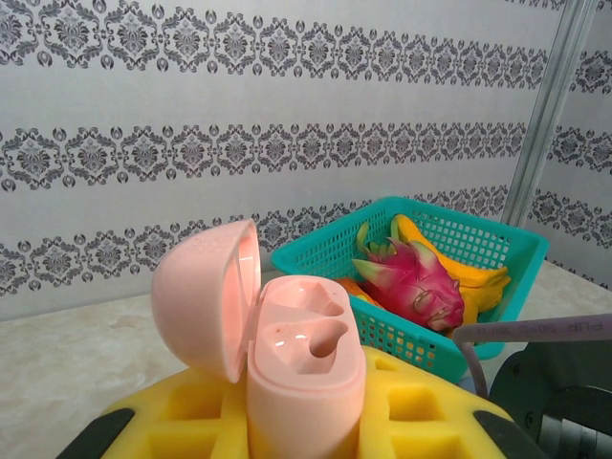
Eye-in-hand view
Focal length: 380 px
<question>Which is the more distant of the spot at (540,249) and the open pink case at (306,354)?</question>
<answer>It would be the spot at (540,249).</answer>
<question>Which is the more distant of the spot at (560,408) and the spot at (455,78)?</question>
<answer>It would be the spot at (455,78).</answer>
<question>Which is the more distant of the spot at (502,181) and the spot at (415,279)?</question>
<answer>It would be the spot at (502,181).</answer>
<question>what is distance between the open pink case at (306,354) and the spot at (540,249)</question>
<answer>approx 0.56 metres</answer>
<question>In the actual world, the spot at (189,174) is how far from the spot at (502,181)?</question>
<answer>Just about 0.66 metres.</answer>
